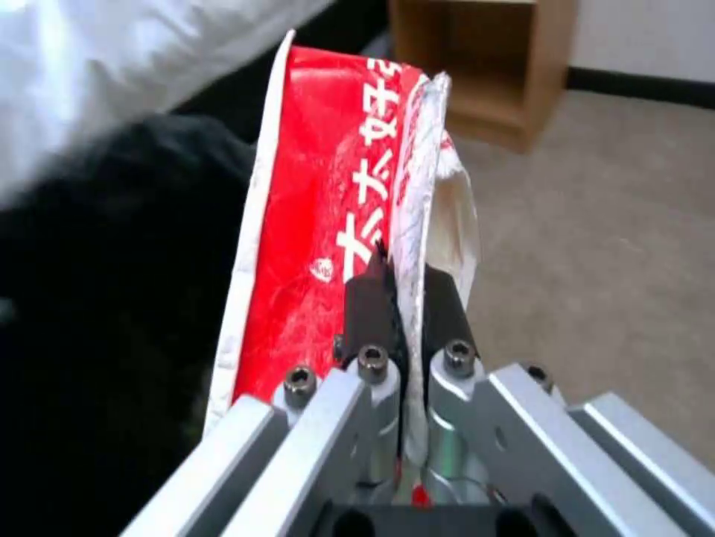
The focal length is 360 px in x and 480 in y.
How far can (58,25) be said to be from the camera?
0.495m

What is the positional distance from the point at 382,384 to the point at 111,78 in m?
0.633

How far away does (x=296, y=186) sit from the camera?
0.160 m

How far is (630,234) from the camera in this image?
2.412 ft

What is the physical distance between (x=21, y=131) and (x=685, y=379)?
0.991 meters

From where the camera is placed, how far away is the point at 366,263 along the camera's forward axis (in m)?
0.154

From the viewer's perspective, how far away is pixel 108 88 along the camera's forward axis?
0.542 metres

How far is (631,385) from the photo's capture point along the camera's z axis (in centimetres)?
56.3

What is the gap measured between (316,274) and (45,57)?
56.7 centimetres

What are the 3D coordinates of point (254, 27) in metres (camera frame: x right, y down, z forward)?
(-0.208, -0.363, 0.728)

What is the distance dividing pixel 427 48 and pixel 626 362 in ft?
2.808

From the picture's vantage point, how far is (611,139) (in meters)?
0.919

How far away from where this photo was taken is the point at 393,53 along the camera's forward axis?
105.9 centimetres

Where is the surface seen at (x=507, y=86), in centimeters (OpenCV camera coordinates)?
(42.4, -38.8, 102.7)

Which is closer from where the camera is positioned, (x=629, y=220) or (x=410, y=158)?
(x=410, y=158)

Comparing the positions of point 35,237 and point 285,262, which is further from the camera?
point 35,237

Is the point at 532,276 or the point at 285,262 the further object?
the point at 532,276

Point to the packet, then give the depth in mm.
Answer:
(320,223), 160 mm
